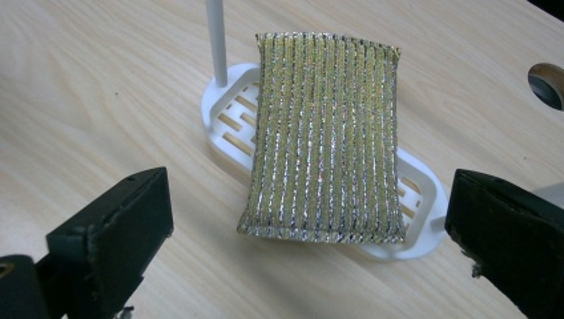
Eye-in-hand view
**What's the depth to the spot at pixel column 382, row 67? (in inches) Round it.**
approx. 7 inches

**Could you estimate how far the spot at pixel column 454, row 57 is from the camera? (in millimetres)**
approx. 251 millimetres

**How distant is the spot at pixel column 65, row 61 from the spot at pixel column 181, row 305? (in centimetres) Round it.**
approx. 19 centimetres

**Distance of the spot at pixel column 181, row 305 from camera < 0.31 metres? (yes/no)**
yes

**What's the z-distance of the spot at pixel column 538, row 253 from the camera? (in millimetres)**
approx. 62 millimetres

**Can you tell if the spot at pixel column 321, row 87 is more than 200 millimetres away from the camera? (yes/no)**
no

